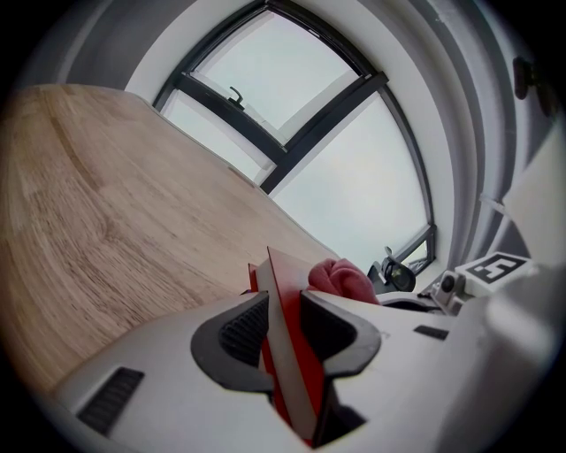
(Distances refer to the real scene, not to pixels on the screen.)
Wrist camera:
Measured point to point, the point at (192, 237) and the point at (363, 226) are 1228 mm apart.
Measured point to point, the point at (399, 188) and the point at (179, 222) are 1398 mm apart.
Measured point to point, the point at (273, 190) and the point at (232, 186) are 561 mm apart.
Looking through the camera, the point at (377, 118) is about 656 mm away.
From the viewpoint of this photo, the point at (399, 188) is 907 mm away.
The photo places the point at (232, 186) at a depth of 340 mm.
